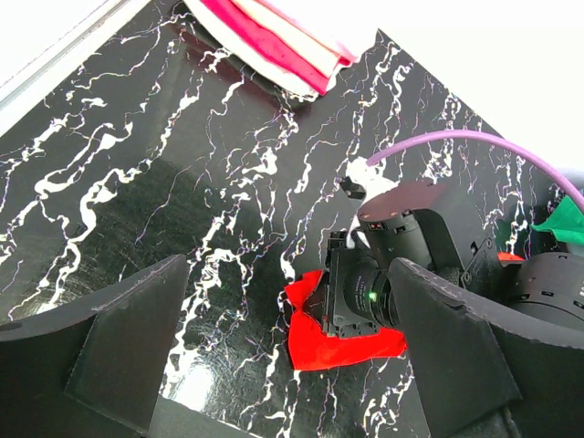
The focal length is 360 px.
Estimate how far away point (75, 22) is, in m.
0.399
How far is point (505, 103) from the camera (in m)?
0.711
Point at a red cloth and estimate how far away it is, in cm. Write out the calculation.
Position in the image: (266, 43)
Edge pixels: (258, 52), (273, 33)
Apparent size = sqrt((273 - 258)^2 + (52 - 33)^2) = 24 px
Physical size ≈ 3.1 cm
Distance from the camera = focal length * physical size / apparent size = 360 * 3.1 / 24 = 46.5 cm
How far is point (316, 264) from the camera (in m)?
0.450
